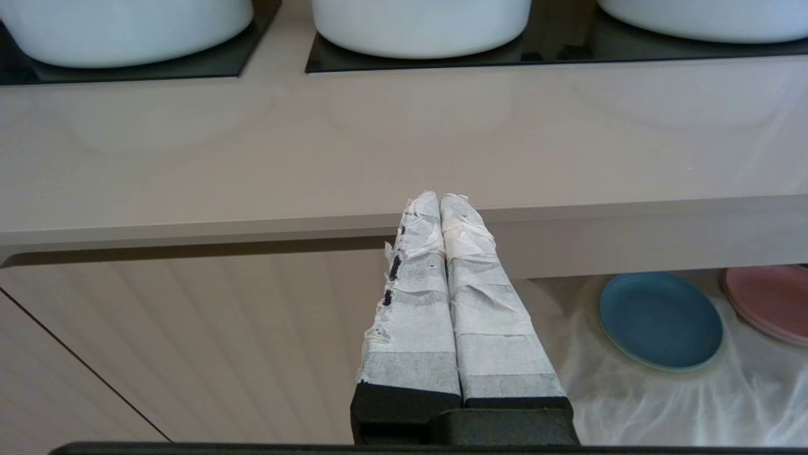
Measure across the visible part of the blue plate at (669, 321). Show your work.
True size ≈ 19.4 cm
Opposite edges: (600, 321), (721, 321)
Apparent size = 721 - 600 = 121 px
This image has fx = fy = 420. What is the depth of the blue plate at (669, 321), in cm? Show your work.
Distance = focal length · true size / apparent size = 420 · 19.4 / 121 = 67.3 cm
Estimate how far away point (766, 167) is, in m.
0.363
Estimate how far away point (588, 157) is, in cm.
38.0
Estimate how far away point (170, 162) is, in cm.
38.3
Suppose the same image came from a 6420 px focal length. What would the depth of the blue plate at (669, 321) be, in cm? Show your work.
Distance = focal length · true size / apparent size = 6420 · 19.4 / 121 = 1029.3 cm
